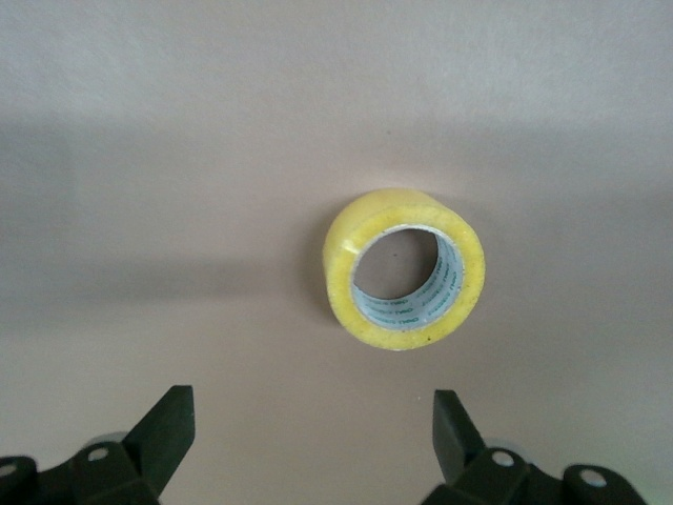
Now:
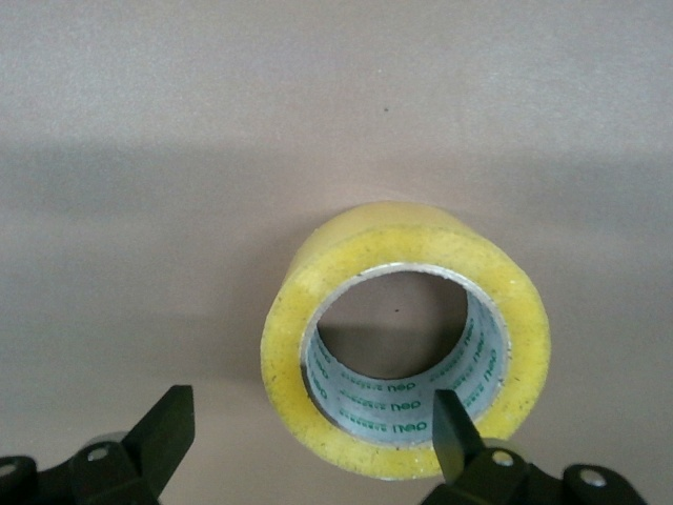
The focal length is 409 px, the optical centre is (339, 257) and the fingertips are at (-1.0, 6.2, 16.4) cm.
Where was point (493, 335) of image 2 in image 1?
[454, 263]
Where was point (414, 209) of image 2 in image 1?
[409, 193]
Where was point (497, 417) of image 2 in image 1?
[457, 308]
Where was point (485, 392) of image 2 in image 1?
[451, 296]
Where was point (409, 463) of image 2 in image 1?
[410, 339]
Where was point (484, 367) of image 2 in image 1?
[449, 283]
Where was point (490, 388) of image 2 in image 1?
[453, 293]
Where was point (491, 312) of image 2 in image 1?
[453, 250]
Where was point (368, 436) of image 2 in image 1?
[386, 326]
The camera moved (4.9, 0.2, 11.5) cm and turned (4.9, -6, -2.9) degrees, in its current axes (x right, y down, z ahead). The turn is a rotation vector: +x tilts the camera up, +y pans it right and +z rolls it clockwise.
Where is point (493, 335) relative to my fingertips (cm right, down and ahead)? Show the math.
In image 1: (454, 263)
Lens distortion: small
With the camera's turn undone = (454, 263) rotated by (-4.9, 6, 2.9) degrees = (501, 306)
Shift in y = 306 − 335 = -29 px
Pixels from centre = 306 − 257 = 49 px
Depth = (focal length × move down − pixels from centre × move ahead) / shift = (409 × 0.2 − 49 × 11.5) / (-29) = (81.8 − 563.5) / (-29) = -481.7 / (-29) = 16.6 cm
Right of the camera = (x − centre x) × depth / focal length = (493 − 339) × 16.6 / 409 = 6.3 cm
Down from the camera = (y − centre y) × depth / focal length = (335 − 257) × 16.6 / 409 = 3.2 cm
Offset = (right, down, depth) − fingertips = (6.3, 3.2, 16.6) − (-1.0, 6.2, 16.4) = (7.3, -3.0, 0.2) cm
Is that point where the fingertips would close? no
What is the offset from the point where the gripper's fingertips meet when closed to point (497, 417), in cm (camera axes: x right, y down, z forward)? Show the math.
In image 1: (457, 308)
Lens distortion: small
With the camera's turn undone = (457, 308) rotated by (-4.9, 6, 2.9) degrees = (503, 354)
Shift in y = 354 − 417 = -63 px
Pixels from centre = 354 − 257 = 97 px
Depth = (focal length × move down − pixels from centre × move ahead) / shift = (409 × 0.2 − 97 × 11.5) / (-63) = (81.8 − 1115.5) / (-63) = -1033.7 / (-63) = 16.4 cm
Right of the camera = (x − centre x) × depth / focal length = (497 − 339) × 16.4 / 409 = 6.3 cm
Down from the camera = (y − centre y) × depth / focal length = (417 − 257) × 16.4 / 409 = 6.4 cm
Offset = (right, down, depth) − fingertips = (6.3, 6.4, 16.4) − (-1.0, 6.2, 16.4) = (7.3, 0.2, 0.0) cm
Is that point where the fingertips would close? no
